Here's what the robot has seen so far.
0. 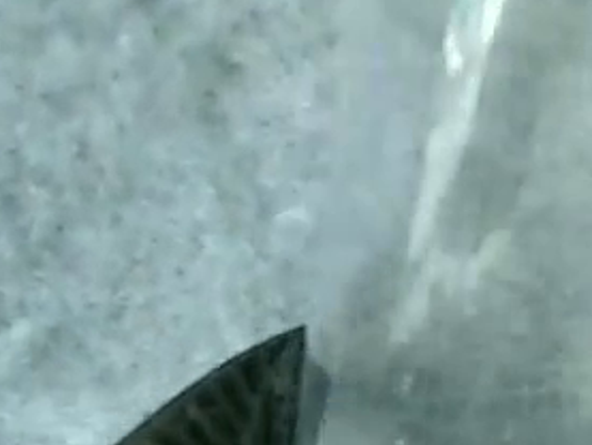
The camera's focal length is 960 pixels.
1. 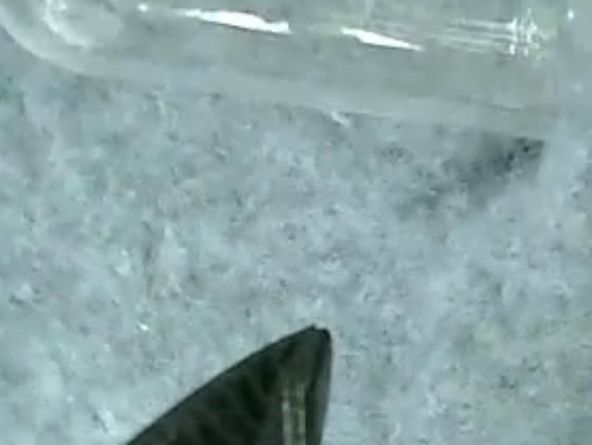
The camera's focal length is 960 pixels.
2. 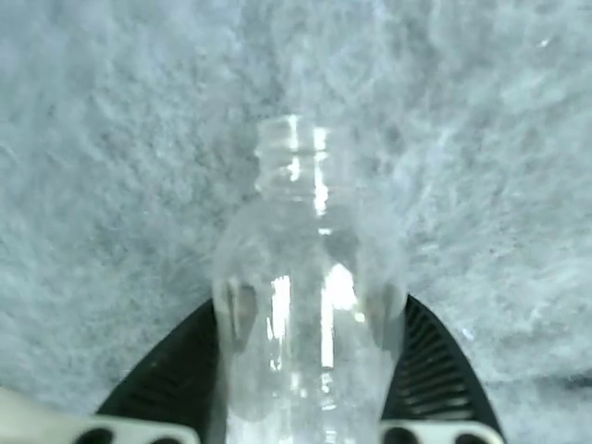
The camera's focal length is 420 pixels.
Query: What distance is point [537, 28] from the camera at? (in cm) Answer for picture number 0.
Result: 9.9
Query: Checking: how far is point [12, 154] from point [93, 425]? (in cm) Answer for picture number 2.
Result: 9.6
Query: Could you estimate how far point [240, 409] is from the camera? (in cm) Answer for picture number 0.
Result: 11.0
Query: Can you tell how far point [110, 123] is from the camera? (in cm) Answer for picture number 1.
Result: 18.5
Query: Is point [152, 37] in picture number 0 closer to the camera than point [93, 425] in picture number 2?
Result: no
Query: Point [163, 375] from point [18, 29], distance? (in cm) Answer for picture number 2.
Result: 9.5
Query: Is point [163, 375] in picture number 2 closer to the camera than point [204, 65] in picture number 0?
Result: yes
